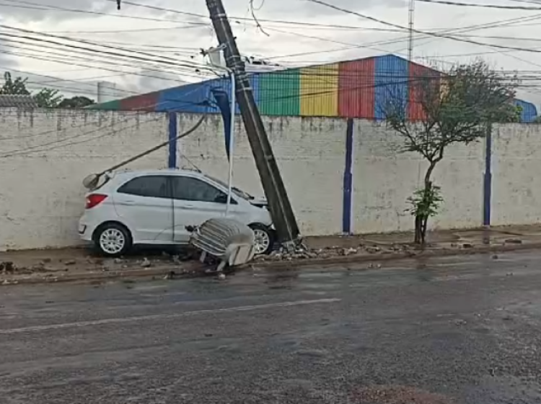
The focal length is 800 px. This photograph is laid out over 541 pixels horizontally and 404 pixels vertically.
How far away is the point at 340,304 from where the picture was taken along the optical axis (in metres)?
10.4

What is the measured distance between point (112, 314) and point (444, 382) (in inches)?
176

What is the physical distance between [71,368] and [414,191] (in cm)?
1428

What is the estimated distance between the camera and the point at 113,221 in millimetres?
14891

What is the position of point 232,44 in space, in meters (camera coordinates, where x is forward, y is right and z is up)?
(15.62, -0.74, 3.08)

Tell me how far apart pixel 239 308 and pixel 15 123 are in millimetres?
7827

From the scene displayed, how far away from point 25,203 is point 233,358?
32.0ft

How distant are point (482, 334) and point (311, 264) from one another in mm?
6736

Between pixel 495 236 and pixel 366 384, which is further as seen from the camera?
pixel 495 236

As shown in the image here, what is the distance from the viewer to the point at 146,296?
11.2 meters

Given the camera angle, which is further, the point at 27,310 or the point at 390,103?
the point at 390,103

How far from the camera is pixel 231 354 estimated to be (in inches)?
300

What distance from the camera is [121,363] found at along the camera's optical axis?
722 centimetres

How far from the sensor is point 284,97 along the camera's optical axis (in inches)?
1649

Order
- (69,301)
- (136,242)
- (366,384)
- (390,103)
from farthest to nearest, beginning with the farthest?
(390,103) > (136,242) > (69,301) > (366,384)

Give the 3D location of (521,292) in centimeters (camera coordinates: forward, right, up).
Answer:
(1147, 361, -130)

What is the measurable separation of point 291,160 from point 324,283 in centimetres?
658

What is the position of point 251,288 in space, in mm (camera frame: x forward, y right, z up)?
(11977, -287, -1289)

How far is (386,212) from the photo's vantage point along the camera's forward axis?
779 inches

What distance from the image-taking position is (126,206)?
14.9 metres

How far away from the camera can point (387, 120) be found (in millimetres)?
18906

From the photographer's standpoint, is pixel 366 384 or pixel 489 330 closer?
pixel 366 384

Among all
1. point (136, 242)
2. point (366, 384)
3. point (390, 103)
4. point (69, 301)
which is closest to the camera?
point (366, 384)
